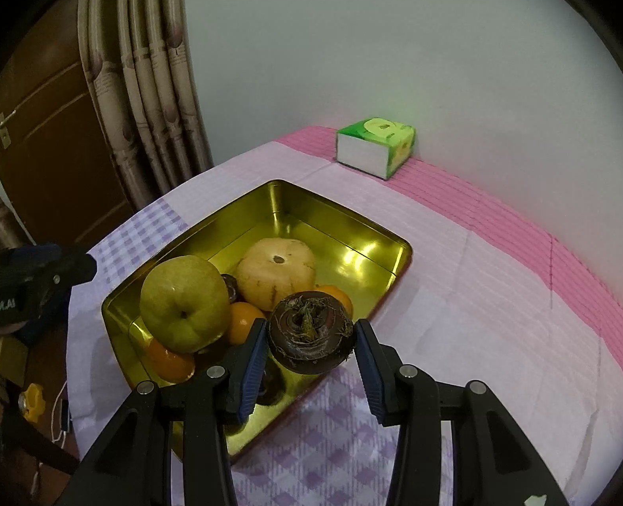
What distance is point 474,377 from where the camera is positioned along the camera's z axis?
5.89 inches

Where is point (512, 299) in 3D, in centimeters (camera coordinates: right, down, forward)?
(22.1, 4.8, 19.6)

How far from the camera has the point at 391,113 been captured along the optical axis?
1.236 feet

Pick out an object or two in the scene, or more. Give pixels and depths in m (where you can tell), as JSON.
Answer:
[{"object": "green apple", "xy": [184, 301], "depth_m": 0.123}, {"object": "wooden door", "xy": [43, 125]}, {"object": "gold metal tin", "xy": [352, 220], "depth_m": 0.219}, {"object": "pale yellow round fruit", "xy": [275, 270], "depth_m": 0.178}, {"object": "dark brown water chestnut", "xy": [310, 335]}]

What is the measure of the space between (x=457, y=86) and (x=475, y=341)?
1.188 feet

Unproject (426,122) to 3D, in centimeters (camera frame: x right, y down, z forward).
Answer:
(19.7, -22.7, 34.2)

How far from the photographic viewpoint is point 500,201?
0.311 meters

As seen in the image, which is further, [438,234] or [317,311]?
[438,234]

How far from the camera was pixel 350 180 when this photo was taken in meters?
0.340

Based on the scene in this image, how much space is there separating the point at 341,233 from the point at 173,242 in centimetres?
16.2

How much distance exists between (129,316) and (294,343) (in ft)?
0.610

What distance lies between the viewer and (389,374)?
0.073 m

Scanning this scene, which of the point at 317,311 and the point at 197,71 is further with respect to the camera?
the point at 197,71

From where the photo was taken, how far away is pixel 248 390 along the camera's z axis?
72mm

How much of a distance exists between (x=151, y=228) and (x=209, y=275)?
0.235 meters

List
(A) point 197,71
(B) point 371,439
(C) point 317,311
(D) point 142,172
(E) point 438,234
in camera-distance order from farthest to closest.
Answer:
1. (D) point 142,172
2. (A) point 197,71
3. (E) point 438,234
4. (B) point 371,439
5. (C) point 317,311

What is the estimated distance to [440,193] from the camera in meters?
0.323

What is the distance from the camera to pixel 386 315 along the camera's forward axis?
0.196 metres
